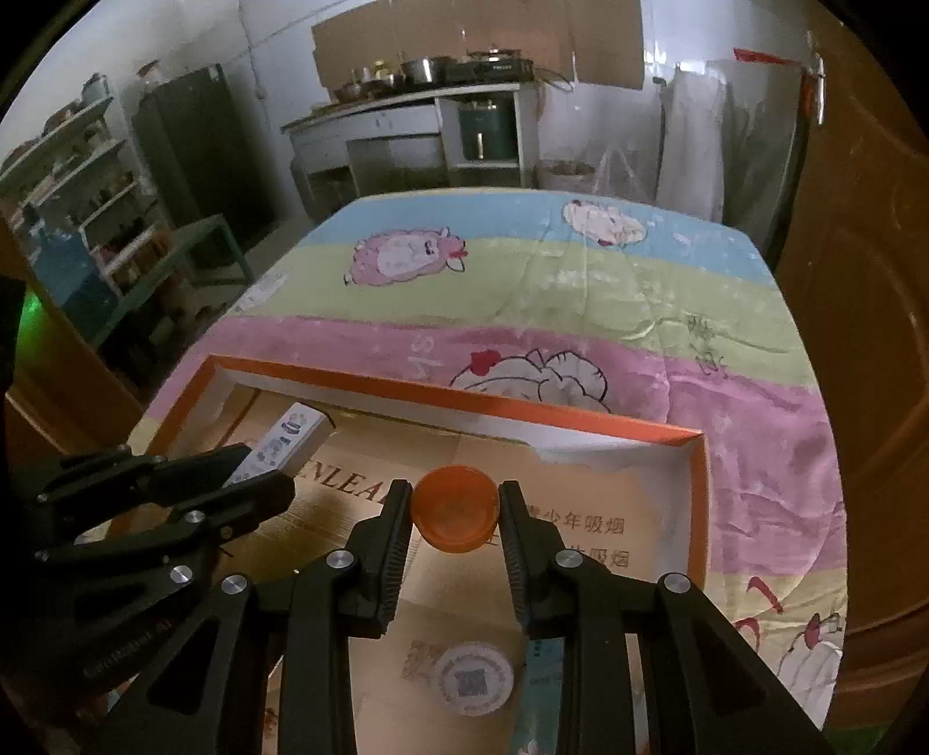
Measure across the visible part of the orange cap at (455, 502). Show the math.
Physical size ≈ 3.1 cm
Edges: (455, 464), (455, 554)
Size in the image = 554 − 464 = 90 px
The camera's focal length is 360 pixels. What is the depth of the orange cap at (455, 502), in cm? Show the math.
Depth = focal length × physical size / size in the image = 360 × 3.1 / 90 = 12.4 cm
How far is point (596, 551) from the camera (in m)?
0.131
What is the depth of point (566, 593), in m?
0.072
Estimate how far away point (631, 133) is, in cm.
121.9
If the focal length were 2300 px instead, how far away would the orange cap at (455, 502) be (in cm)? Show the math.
Depth = focal length × physical size / size in the image = 2300 × 3.1 / 90 = 79.2 cm
